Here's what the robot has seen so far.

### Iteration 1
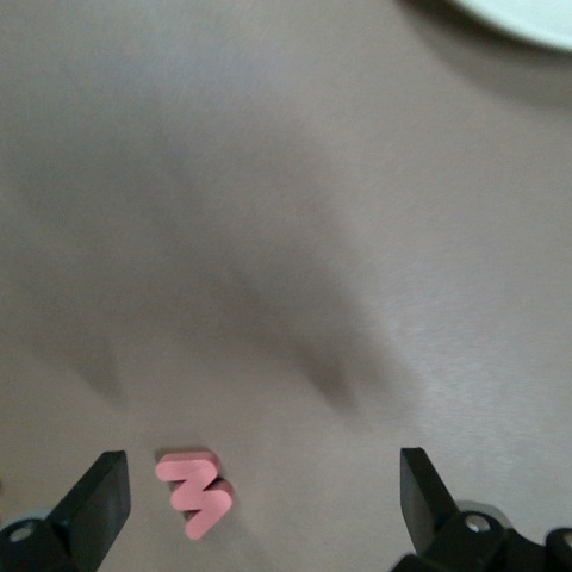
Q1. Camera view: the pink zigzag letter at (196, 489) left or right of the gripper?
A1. Left.


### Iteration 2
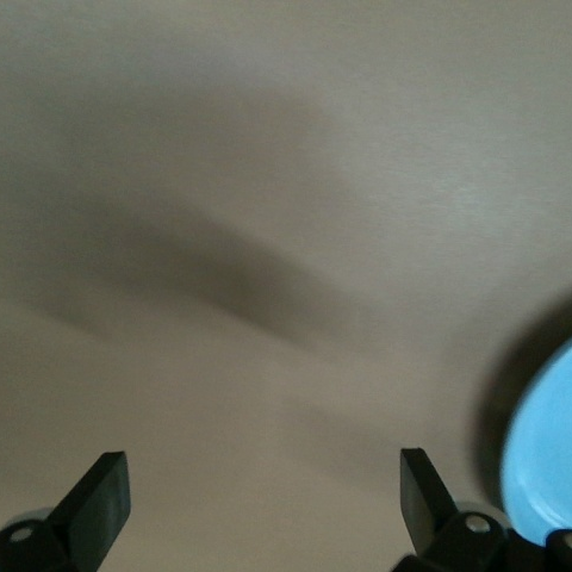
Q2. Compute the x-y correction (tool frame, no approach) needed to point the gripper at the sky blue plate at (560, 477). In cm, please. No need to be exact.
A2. 17 centimetres to the right; 6 centimetres down.

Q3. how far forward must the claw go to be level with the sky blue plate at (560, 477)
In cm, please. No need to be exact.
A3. Roughly 9 centimetres.

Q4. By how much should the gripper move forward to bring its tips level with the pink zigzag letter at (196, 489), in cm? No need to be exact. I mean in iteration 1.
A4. Roughly 2 centimetres.

